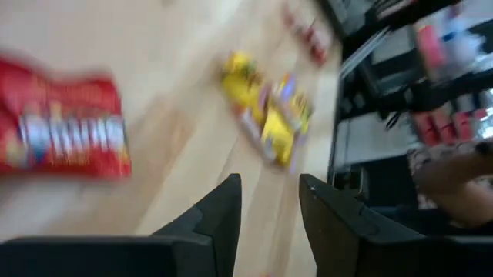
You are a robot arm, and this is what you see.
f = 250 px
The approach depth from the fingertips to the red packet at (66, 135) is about 0.027 metres.
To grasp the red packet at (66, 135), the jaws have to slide left.
